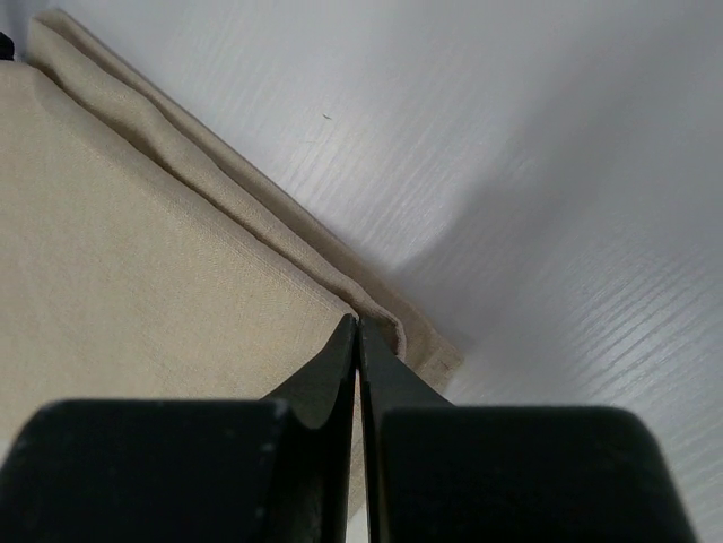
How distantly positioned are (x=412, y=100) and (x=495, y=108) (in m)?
0.03

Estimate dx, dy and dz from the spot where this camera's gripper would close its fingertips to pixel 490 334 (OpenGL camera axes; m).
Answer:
(0.049, -0.005, -0.010)

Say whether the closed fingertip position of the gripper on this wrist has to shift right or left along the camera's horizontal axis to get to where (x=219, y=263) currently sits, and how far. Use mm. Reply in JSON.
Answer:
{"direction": "left", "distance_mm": 60}

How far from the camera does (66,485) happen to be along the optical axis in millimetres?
30

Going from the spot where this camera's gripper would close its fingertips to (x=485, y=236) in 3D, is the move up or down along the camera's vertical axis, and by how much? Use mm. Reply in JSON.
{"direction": "up", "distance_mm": 30}

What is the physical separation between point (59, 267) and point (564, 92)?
0.26 metres

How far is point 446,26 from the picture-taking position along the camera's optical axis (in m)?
0.14

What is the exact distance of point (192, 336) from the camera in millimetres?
213

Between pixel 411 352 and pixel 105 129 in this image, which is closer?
pixel 411 352

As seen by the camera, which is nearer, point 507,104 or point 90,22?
point 507,104

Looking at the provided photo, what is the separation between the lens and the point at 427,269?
163 mm

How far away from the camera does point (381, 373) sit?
0.09 meters

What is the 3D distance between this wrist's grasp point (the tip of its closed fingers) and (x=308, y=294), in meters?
0.04

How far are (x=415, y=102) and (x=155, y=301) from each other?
0.15 m

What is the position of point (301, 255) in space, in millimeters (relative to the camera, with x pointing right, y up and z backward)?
(-25, 6, -177)

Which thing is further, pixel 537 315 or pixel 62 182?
pixel 62 182

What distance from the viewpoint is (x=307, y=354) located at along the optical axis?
0.19 metres

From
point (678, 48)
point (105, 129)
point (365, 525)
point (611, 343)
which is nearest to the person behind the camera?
point (365, 525)

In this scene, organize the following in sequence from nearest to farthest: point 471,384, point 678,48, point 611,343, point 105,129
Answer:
point 678,48 → point 611,343 → point 471,384 → point 105,129

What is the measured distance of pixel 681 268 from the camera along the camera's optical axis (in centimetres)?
13.3

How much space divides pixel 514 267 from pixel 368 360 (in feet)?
0.24

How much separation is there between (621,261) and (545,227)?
2.5 centimetres

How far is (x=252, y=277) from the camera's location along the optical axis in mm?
188

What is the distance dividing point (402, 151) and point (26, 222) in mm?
216

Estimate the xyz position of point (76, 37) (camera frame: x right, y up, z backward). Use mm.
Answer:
(-132, 107, -201)

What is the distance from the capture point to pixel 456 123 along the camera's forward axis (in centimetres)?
14.8

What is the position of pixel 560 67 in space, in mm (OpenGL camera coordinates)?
(60, 62, -134)
